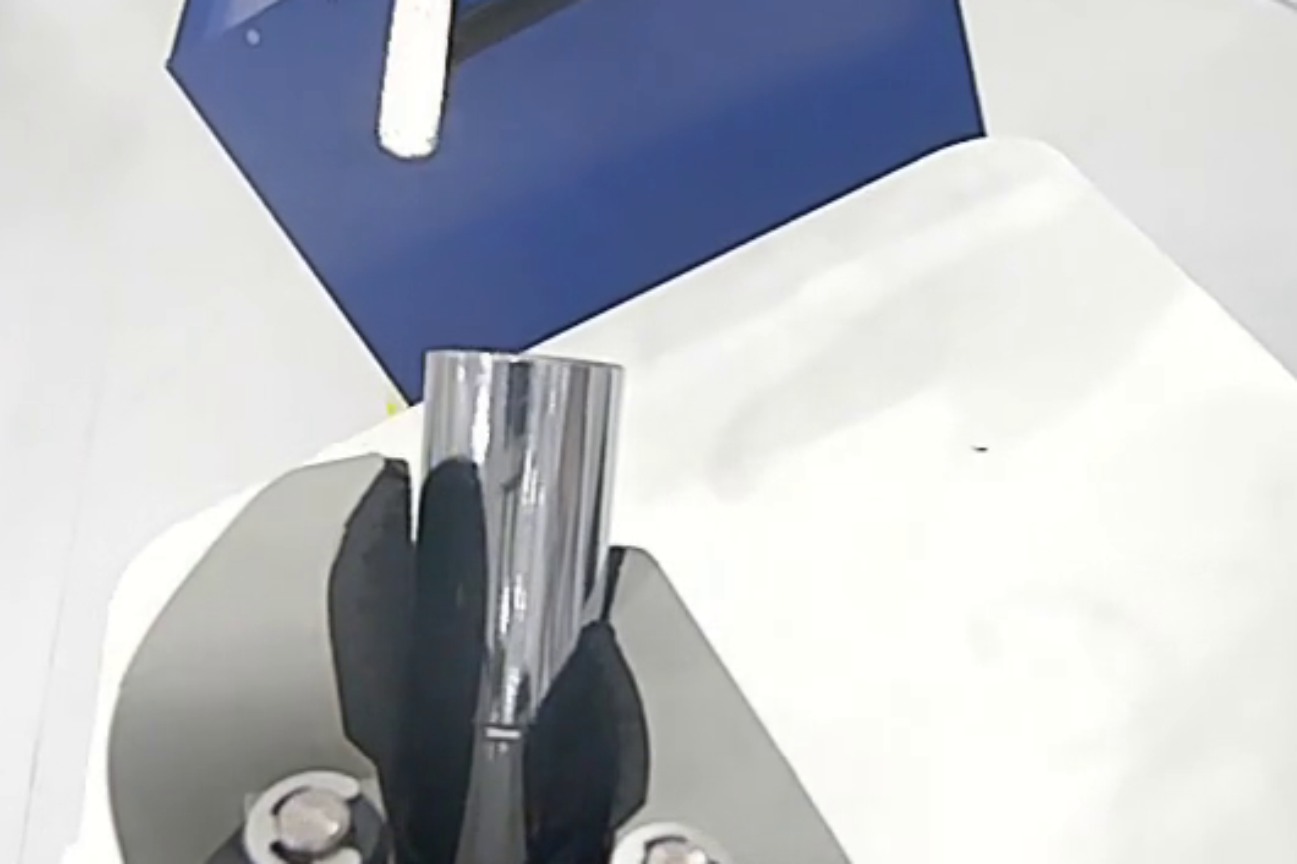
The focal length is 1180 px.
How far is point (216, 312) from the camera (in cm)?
224.8
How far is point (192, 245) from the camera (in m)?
2.49
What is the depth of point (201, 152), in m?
2.78
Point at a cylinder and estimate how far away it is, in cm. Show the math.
Pixel: (517, 429)
Edge pixels: (423, 613), (586, 624)
Apparent size = √((586 − 423)² + (624 − 613)²) = 163 px
Real size ≈ 1.6 cm
Distance = focal length × real size / apparent size = 1180 × 1.6 / 163 = 11.6 cm
